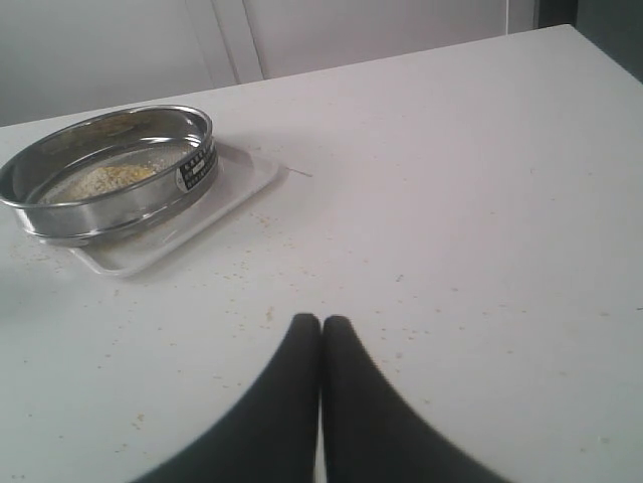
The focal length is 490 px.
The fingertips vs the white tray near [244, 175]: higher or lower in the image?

lower

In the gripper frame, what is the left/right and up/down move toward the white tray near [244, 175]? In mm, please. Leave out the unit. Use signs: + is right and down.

(-72, 58)

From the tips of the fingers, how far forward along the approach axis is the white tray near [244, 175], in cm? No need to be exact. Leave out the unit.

39

